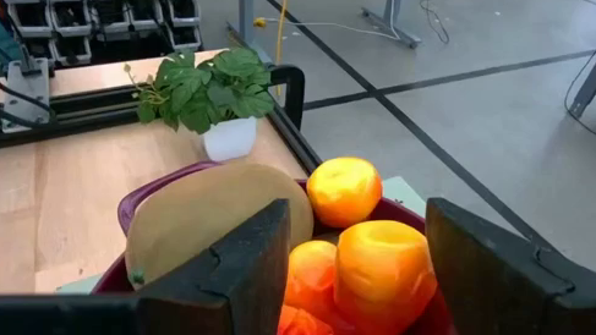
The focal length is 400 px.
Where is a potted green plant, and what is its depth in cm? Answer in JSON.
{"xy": [207, 95], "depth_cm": 43.1}
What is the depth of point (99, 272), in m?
0.378
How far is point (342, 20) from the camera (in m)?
3.201
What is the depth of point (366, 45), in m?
2.846
